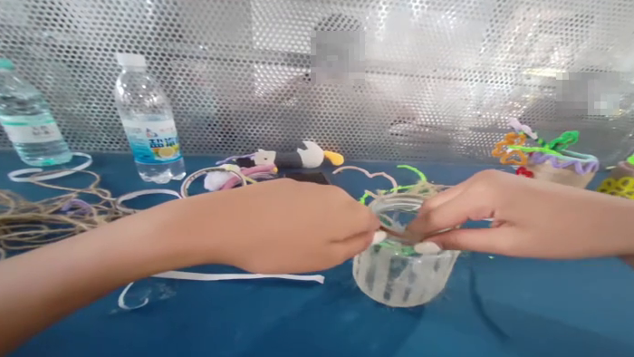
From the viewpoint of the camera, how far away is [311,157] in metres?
0.583

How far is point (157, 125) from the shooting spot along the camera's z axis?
0.435 metres

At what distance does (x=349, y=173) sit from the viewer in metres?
0.582

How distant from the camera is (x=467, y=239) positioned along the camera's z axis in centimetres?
16.3

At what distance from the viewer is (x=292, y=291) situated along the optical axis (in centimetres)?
26.6

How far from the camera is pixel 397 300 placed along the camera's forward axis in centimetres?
22.4

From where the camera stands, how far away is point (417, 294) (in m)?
0.219

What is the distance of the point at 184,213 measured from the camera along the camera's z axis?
131mm

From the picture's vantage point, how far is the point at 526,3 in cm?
558.2

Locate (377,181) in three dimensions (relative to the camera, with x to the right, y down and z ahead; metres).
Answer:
(0.118, 0.009, 0.543)
